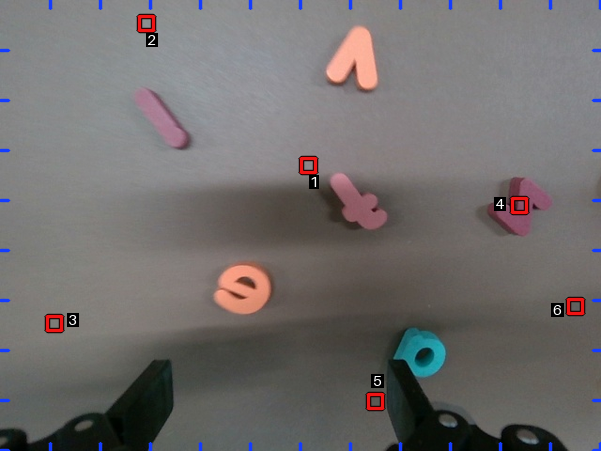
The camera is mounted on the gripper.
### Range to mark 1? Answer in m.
0.17 meters

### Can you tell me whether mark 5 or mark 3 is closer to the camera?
mark 3

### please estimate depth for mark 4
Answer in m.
0.18 meters

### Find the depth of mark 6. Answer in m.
0.20 meters

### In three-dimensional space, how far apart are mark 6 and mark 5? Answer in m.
0.13 meters

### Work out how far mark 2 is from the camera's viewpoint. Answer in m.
0.15 meters

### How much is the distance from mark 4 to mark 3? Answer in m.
0.24 meters

